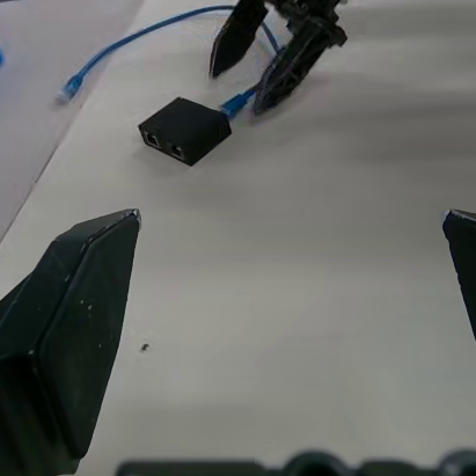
Find the true width of the box. Use m.
Around 0.050 m.
